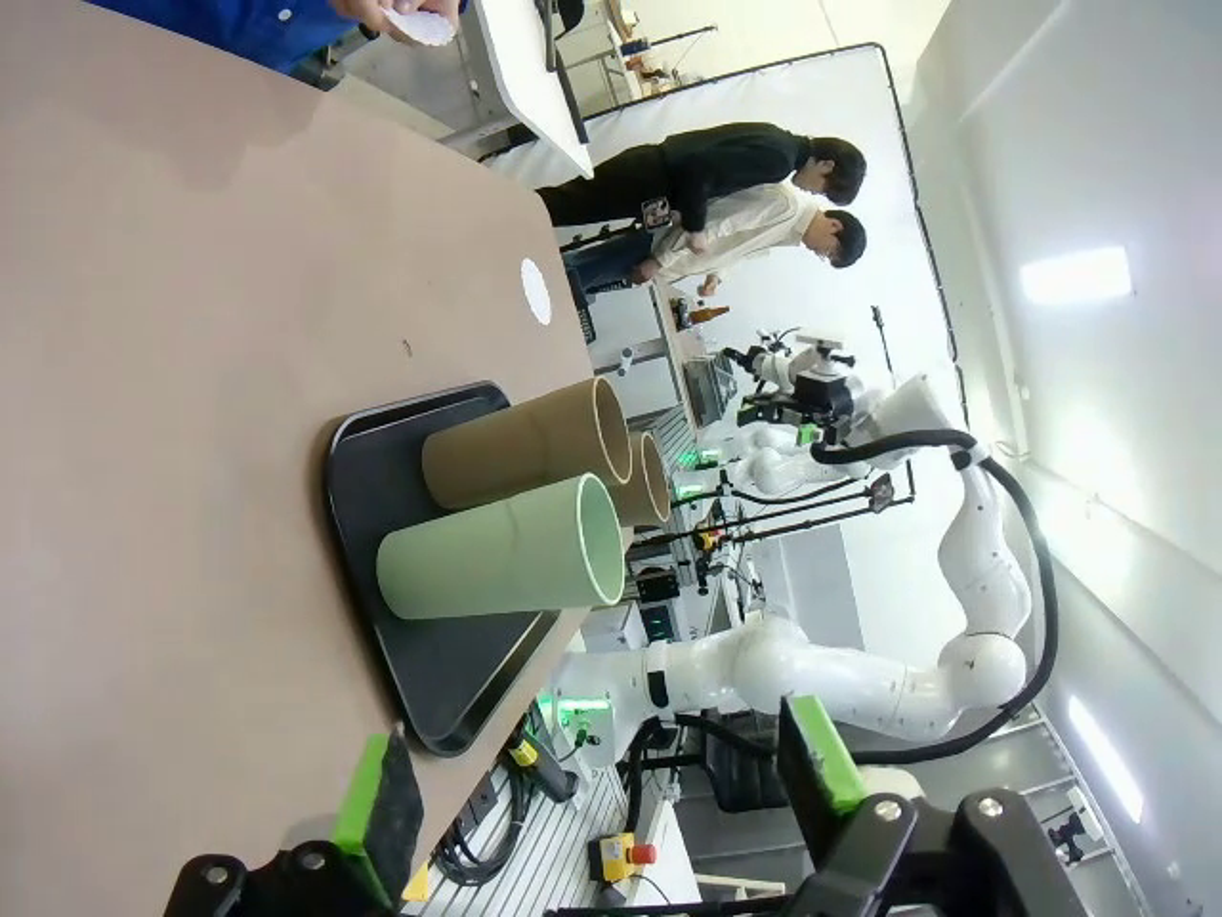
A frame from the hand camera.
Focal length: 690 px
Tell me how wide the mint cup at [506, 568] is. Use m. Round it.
around 0.07 m

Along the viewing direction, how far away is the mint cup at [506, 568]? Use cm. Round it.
around 41 cm

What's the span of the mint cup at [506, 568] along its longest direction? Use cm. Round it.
around 17 cm

